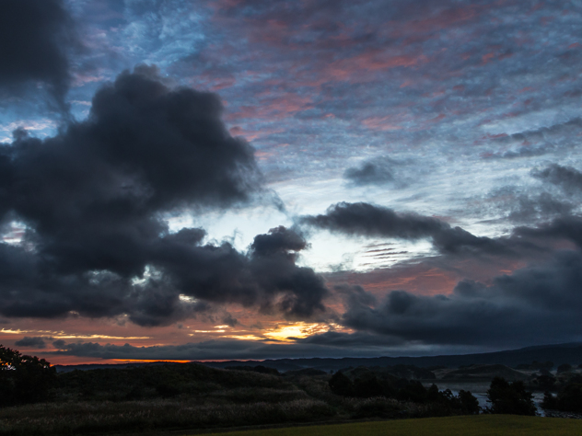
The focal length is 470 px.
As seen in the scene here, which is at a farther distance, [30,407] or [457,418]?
[30,407]

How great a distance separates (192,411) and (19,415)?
13777 millimetres

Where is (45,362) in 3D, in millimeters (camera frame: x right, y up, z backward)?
(-32861, -19481, -61819)

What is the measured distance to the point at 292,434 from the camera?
26967 mm

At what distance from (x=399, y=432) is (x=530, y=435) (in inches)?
255

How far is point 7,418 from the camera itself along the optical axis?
35172 millimetres

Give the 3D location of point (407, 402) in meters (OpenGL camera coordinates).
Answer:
(12.54, -20.26, -53.21)

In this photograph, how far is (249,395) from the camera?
188ft

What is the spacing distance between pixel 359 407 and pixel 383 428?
67.4ft

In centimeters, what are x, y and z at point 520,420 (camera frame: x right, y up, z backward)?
(1459, -1304, -3164)

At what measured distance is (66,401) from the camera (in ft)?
187

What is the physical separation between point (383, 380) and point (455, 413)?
26120 mm

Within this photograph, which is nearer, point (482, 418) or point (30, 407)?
point (482, 418)

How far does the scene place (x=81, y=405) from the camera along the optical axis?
46.2m

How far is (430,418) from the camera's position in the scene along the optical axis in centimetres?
3559

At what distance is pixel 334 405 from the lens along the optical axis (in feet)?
175

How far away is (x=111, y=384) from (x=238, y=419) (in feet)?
150

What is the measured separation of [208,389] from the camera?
73176 mm

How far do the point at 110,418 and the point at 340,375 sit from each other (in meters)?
45.4

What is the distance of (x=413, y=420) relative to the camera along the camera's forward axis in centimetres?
3484
